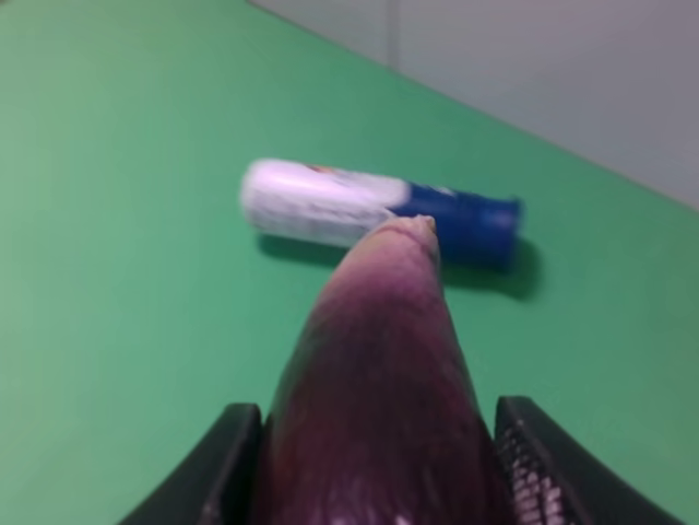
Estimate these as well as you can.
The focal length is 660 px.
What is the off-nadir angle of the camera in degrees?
36°
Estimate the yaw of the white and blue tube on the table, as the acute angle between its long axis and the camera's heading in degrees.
79°
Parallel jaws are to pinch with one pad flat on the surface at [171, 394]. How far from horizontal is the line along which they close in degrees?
90°
